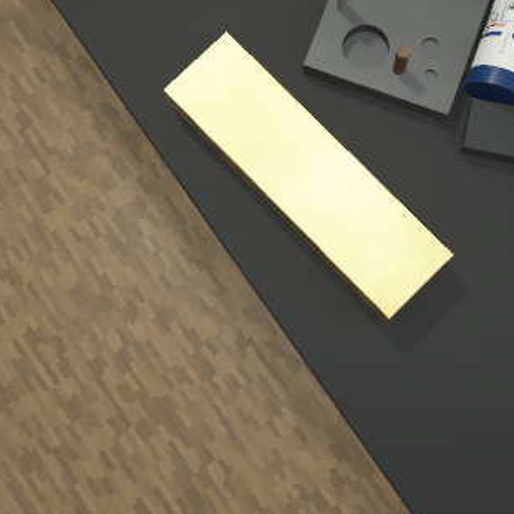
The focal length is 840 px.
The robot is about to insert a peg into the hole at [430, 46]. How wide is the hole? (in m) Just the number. 0.015
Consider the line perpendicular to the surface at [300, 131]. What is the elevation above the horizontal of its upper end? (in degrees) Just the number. 90
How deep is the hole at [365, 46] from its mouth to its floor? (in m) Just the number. 0.015
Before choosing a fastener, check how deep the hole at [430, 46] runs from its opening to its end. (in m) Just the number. 0.004
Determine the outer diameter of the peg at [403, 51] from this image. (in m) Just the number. 0.011
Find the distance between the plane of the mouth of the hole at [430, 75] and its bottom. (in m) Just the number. 0.004
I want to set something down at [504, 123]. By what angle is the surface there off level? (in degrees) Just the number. 0
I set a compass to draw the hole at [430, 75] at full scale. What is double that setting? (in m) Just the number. 0.011
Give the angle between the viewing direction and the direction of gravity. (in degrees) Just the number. 8
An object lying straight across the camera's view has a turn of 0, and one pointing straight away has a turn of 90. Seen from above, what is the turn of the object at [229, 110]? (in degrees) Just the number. 46
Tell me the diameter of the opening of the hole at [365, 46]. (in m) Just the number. 0.040
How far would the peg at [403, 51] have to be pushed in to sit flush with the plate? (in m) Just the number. 0.041
